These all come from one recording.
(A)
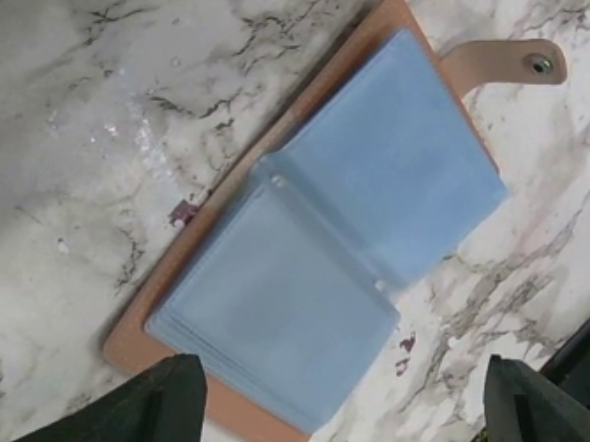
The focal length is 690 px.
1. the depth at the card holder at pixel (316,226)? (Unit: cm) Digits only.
25
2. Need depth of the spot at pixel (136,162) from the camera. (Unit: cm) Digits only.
22
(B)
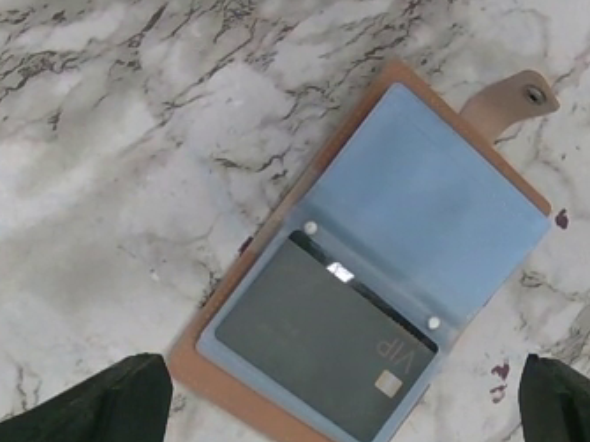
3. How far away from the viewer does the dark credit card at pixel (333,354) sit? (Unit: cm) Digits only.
29
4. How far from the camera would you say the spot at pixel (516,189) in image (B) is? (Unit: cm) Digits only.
29
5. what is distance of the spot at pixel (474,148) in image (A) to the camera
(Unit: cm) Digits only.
27
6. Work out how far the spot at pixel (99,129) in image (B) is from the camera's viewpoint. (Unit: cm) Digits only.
27
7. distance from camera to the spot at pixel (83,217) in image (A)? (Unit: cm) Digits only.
21
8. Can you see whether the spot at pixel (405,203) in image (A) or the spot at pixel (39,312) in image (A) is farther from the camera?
spot at pixel (405,203) in image (A)
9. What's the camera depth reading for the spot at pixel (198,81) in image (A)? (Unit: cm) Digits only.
23
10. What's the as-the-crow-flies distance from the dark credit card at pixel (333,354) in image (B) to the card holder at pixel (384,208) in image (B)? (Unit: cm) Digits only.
6
